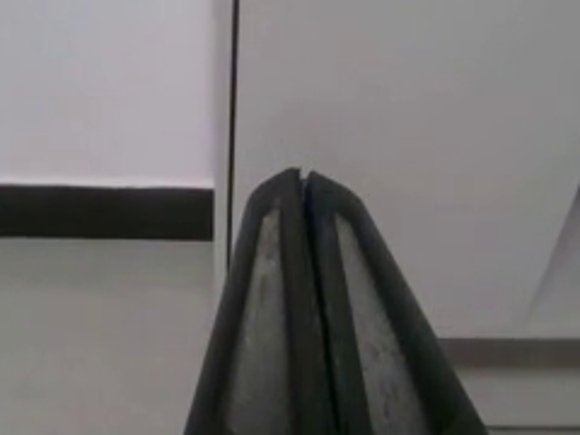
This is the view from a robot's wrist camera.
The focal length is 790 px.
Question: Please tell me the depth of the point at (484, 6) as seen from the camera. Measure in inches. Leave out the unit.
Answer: 18.1

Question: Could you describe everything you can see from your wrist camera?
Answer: My two dark-edged gripper fingers are closed together and reach up from the bottom of the view. Behind them is a large, plain pale grey panel with a thin dark vertical line along its left side. Further left there is a pale wall with a black strip along its base, above a light-coloured floor.

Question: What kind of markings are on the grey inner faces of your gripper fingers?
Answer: Dark, blotchy scuffs

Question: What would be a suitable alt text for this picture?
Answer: A closed two-fingered gripper points towards a plain pale panel indoors.

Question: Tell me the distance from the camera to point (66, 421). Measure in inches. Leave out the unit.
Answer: 27.4

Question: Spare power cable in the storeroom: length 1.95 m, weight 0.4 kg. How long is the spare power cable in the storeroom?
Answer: The spare power cable is 1.95 m long.

